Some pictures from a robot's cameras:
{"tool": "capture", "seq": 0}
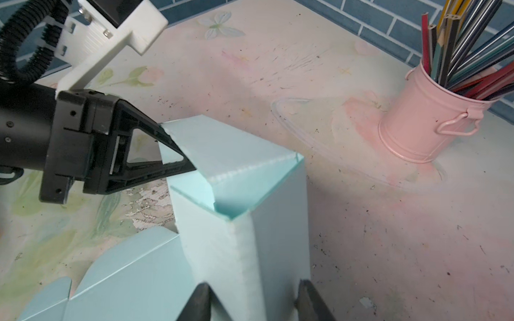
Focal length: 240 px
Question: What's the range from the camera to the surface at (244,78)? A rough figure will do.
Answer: Depth: 45 cm.

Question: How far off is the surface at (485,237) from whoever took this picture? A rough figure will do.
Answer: Roughly 32 cm.

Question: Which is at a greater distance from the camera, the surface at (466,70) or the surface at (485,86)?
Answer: The surface at (466,70), it's more distant.

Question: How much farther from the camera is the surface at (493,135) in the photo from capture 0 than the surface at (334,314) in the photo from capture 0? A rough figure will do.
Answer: Something like 15 cm.

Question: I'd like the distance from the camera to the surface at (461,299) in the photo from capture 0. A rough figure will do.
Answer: It's roughly 28 cm from the lens.

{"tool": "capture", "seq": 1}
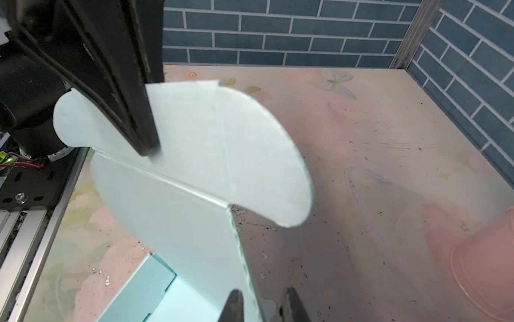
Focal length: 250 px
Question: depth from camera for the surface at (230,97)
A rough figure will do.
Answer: 7 cm from the camera.

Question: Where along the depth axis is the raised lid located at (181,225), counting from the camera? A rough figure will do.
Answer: Around 13 cm.

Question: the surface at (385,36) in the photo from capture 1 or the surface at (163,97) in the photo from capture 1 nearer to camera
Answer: Pretty sure it's the surface at (163,97) in the photo from capture 1.

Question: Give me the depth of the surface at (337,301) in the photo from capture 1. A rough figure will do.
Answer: 30 cm, roughly.

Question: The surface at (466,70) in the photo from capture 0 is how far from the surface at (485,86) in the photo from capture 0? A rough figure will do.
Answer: 8 cm or so.

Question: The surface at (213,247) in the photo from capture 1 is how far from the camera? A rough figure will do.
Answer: Roughly 11 cm from the viewpoint.

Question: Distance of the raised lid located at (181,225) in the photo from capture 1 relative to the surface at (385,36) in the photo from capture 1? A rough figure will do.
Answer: It comes to 76 cm.

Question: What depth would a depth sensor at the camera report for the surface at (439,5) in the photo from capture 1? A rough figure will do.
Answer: Depth: 61 cm.

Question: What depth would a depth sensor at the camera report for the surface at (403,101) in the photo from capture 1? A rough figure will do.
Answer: The depth is 58 cm.

